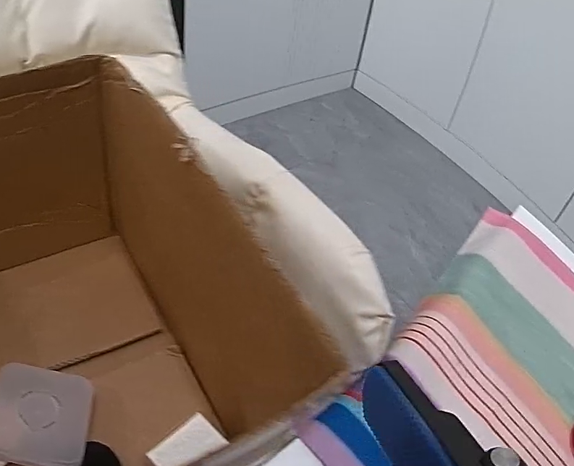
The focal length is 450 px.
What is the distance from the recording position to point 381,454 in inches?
12.41

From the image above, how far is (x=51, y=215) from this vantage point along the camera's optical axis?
38.9cm

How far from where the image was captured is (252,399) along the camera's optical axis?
10.61 inches

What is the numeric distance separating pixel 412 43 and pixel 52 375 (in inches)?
56.32

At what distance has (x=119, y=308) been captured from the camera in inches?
15.51

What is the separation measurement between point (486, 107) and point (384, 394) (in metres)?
1.366

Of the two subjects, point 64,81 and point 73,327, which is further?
point 73,327

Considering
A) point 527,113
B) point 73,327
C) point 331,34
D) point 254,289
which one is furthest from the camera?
point 331,34

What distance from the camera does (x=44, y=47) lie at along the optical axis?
41.0 cm

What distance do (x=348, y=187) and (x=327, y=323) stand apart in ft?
2.992

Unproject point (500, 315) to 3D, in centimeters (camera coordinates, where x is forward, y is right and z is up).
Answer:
(43.4, 23.3, -8.5)

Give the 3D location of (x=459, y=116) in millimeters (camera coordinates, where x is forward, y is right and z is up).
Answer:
(1343, 575, 365)

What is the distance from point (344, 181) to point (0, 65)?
38.78 inches

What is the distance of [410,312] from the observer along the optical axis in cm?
100.3

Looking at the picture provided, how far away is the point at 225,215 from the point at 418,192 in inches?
45.26

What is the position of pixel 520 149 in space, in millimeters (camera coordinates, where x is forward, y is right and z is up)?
(1215, 729, 243)

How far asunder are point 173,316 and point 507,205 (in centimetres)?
126.8

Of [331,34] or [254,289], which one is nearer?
[254,289]

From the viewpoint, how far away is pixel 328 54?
1.440 metres

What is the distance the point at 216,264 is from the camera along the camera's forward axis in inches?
10.08

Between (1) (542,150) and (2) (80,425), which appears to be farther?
(1) (542,150)

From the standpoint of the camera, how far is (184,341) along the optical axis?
1.193ft

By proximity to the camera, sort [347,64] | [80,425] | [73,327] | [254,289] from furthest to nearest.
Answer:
[347,64] > [73,327] > [80,425] > [254,289]
